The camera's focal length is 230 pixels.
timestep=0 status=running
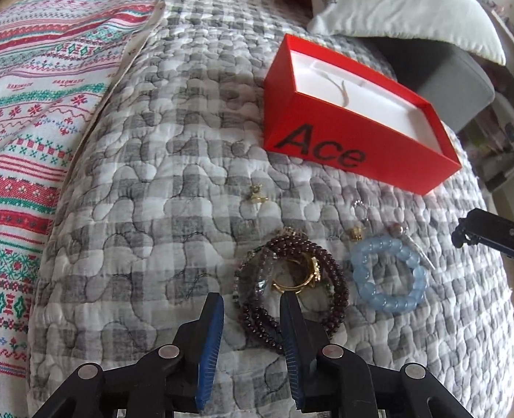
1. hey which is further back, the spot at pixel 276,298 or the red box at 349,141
the red box at 349,141
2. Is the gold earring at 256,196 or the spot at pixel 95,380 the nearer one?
the spot at pixel 95,380
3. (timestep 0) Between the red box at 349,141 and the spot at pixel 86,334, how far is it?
about 21.0 centimeters
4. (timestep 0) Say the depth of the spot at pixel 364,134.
about 18.1 centimeters
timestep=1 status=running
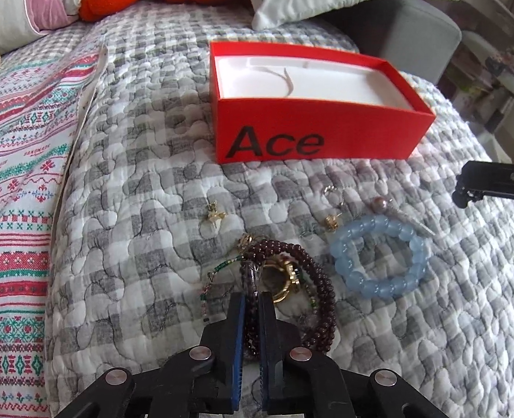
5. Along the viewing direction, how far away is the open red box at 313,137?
about 19.0 centimeters
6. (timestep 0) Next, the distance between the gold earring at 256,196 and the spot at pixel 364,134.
about 9.1 centimeters
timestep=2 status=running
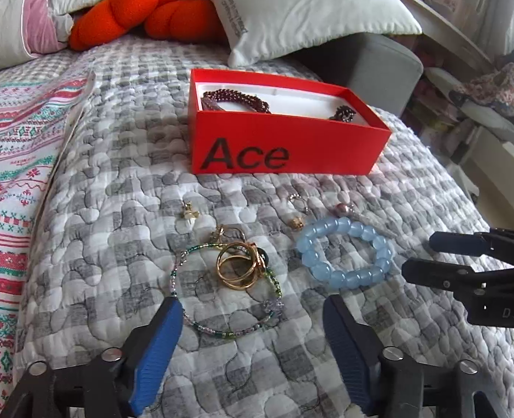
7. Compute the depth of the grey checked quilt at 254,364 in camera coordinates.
about 12.0 centimeters
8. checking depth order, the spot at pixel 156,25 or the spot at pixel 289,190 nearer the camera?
the spot at pixel 289,190
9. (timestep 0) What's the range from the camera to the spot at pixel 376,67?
about 41.6 centimeters
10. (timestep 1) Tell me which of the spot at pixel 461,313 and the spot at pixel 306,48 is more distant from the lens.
the spot at pixel 306,48
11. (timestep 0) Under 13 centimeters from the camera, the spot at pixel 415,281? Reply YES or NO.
NO
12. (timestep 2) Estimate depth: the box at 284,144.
about 21.5 centimeters
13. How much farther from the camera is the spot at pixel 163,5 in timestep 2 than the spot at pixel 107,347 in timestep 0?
42.0 centimeters
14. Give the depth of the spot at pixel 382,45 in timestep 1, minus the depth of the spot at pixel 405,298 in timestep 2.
20.1 centimeters
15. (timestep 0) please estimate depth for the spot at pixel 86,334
about 10.8 centimeters
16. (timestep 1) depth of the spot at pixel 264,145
about 19.0 centimeters
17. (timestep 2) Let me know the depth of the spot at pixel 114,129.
about 24.1 centimeters
